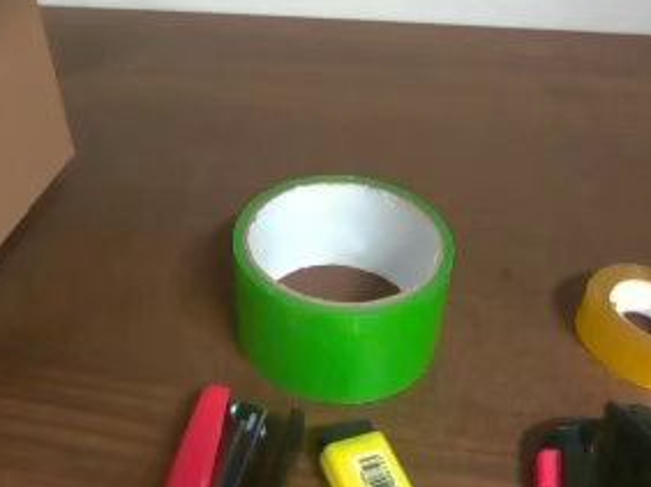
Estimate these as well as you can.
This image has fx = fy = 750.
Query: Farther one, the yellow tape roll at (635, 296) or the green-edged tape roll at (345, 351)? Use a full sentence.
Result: Ranking the yellow tape roll at (635, 296) and the green-edged tape roll at (345, 351) by depth, the farther comes out as the yellow tape roll.
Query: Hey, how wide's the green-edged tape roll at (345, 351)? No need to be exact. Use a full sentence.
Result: In reality, the green-edged tape roll at (345, 351) is 8 centimeters wide.
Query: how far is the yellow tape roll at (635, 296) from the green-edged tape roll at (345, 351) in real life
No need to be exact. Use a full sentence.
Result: The actual distance between the green-edged tape roll at (345, 351) and the yellow tape roll at (635, 296) is close to 14 centimeters.
